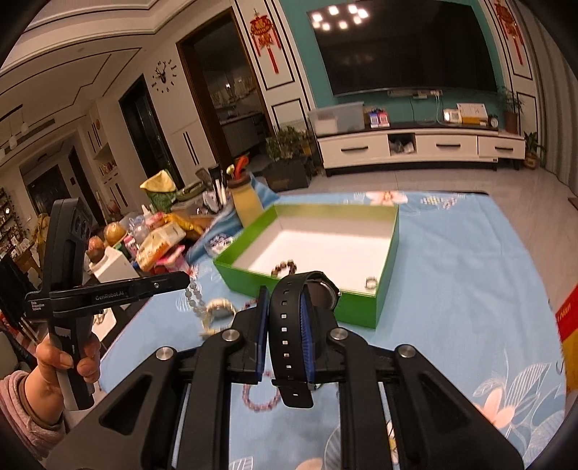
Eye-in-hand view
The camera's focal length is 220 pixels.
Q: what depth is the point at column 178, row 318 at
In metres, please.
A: 0.37 metres
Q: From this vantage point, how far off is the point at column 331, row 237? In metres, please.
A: 0.45 metres
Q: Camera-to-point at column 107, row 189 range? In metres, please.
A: 3.31 metres
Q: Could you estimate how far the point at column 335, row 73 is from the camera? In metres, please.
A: 1.58 metres
